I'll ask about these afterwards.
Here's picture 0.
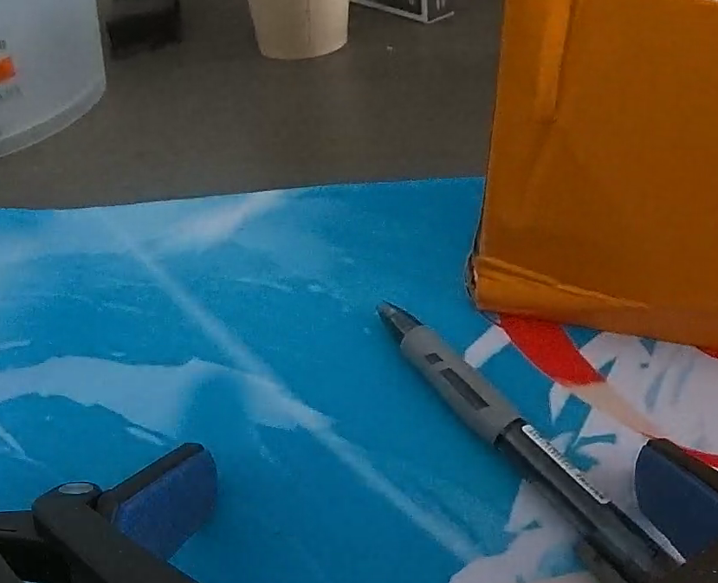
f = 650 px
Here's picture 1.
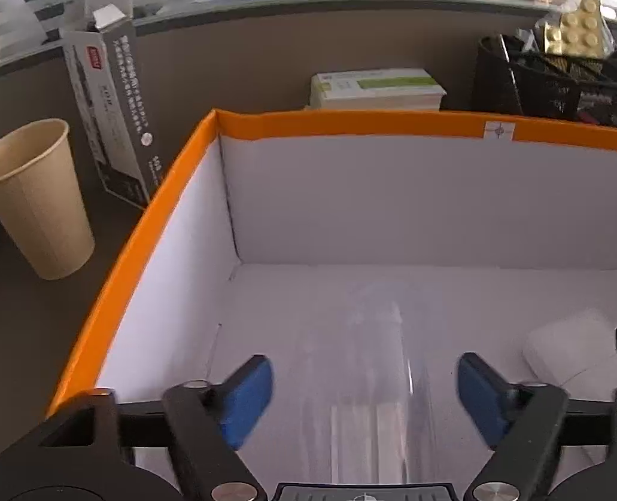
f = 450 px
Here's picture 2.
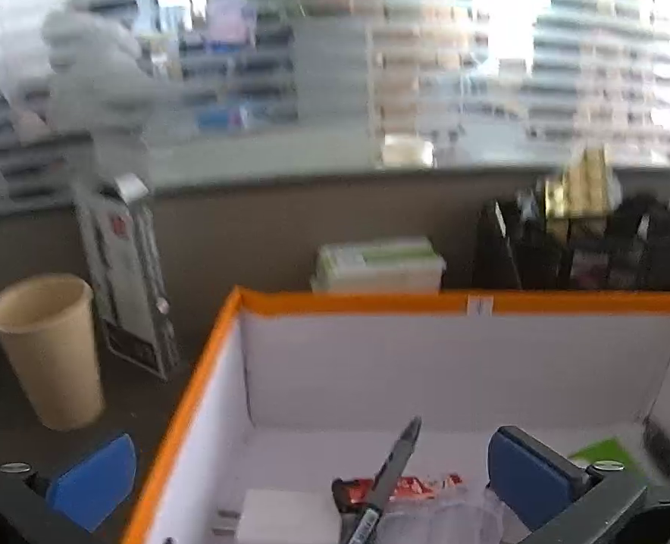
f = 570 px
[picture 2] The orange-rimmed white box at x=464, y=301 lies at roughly 0.31 m from the camera.
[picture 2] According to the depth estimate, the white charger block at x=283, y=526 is 0.26 m from the camera.
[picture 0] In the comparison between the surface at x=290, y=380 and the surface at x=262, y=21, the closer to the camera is the surface at x=290, y=380.
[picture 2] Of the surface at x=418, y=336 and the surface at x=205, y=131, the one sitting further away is the surface at x=205, y=131.
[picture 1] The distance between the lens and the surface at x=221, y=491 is 0.06 m.
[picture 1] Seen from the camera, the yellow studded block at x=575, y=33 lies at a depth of 0.31 m.
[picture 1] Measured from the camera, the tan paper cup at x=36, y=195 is 0.24 m away.
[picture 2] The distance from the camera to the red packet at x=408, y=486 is 0.28 m.
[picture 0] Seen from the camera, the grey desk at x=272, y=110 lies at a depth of 0.30 m.
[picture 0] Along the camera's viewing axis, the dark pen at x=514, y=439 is 0.15 m out.
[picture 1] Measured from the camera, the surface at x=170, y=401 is 0.09 m away.
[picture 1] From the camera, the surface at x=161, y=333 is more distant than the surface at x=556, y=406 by 0.08 m.
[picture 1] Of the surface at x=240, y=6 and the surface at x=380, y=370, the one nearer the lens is the surface at x=380, y=370.
